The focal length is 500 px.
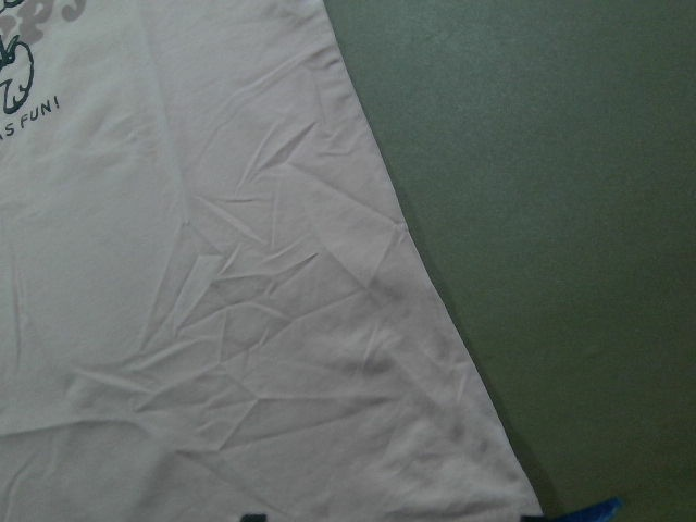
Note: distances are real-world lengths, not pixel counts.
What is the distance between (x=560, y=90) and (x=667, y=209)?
0.075m

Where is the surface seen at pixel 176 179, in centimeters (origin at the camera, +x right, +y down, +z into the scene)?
(-10.2, -4.7, 29.7)

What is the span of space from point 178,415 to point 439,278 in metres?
0.151

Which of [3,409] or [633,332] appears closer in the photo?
[633,332]

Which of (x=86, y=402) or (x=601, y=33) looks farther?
(x=86, y=402)

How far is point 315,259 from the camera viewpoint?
26.0 cm

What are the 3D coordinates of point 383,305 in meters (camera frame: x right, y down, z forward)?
(0.016, 0.022, 0.244)

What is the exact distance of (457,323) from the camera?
23.2 cm

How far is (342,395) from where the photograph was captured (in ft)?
0.786

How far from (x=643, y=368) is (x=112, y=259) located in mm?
279

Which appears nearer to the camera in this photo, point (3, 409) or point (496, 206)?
point (496, 206)

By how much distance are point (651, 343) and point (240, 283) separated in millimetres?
194

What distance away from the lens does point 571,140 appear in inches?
9.34

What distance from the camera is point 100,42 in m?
0.342

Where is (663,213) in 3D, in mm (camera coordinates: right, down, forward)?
(137, -20, 218)

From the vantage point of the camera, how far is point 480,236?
239 millimetres

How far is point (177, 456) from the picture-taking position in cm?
25.6

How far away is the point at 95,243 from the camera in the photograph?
30.3 cm

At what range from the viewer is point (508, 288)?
0.752 feet

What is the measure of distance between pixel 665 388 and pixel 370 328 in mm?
126

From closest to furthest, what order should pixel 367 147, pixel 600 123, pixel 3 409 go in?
1. pixel 600 123
2. pixel 367 147
3. pixel 3 409

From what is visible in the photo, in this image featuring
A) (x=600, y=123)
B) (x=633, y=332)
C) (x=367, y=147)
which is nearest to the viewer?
(x=633, y=332)

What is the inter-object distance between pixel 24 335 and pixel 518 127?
0.997 ft
